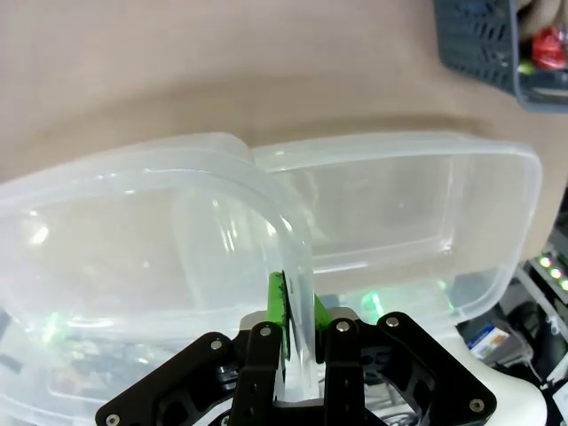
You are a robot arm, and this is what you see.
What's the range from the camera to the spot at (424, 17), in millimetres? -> Approximately 245 millimetres.
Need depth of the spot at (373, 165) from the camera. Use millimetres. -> Approximately 321 millimetres.
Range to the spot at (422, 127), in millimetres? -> Approximately 303 millimetres.
